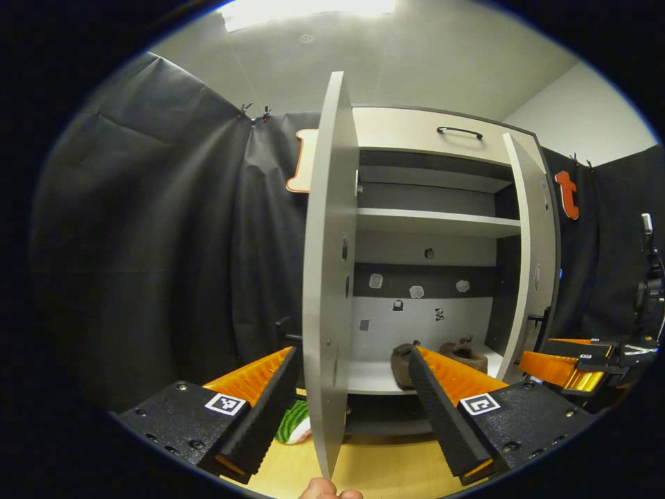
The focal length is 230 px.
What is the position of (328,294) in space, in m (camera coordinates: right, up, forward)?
(-0.004, -0.046, 0.195)

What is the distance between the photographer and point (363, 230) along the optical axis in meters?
0.674

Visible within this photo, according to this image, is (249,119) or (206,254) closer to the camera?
(206,254)

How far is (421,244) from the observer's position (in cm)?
67.0

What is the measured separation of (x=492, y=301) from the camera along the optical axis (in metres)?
0.610

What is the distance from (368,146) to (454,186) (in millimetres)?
367

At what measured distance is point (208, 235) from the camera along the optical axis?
0.642m

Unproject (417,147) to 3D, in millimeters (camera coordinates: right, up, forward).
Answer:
(181, 258, 414)

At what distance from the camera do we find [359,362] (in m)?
0.572

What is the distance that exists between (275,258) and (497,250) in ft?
2.585

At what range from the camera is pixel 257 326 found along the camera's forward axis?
2.410 ft

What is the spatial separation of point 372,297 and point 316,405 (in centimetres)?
54.6

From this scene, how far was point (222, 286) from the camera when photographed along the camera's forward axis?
69.1 cm

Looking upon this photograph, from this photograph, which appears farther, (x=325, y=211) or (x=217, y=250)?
(x=217, y=250)

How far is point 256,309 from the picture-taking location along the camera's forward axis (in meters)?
0.742

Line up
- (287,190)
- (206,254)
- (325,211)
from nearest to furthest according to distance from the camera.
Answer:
(325,211)
(206,254)
(287,190)

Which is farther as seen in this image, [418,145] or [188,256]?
[188,256]

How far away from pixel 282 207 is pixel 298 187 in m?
0.104

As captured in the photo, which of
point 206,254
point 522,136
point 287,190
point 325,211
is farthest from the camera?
point 287,190

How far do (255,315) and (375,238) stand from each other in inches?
20.55

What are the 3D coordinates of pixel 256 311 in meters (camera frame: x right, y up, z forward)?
(-0.277, -0.250, 0.739)

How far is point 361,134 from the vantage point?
1.440ft

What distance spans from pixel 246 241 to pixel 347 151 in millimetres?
591
